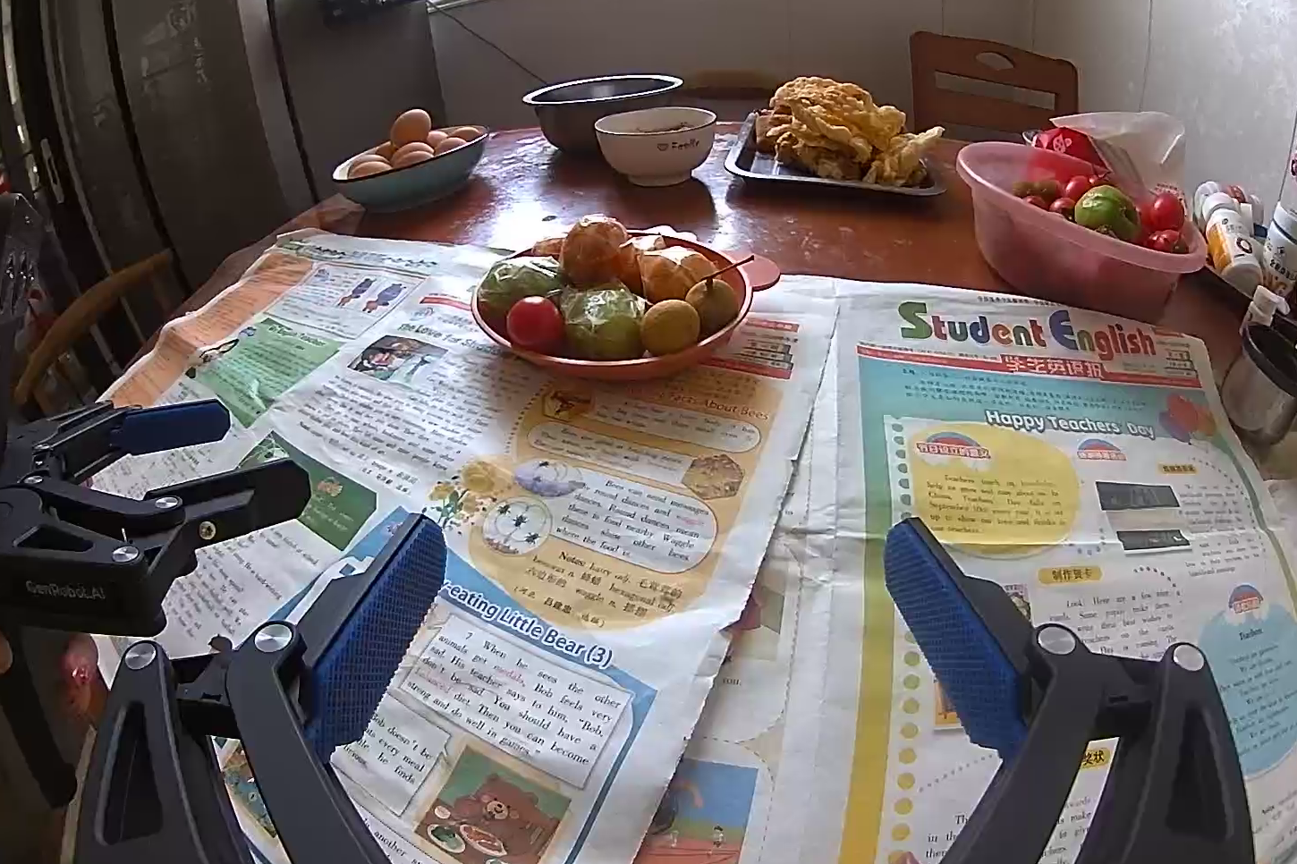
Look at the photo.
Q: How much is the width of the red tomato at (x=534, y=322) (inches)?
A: 1.1
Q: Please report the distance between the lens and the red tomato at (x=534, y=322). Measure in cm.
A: 25.2
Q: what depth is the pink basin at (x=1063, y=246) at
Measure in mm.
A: 259
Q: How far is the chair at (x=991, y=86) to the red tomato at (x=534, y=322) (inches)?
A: 47.5
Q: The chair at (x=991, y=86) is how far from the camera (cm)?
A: 93.5
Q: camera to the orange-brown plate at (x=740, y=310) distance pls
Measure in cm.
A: 26.3
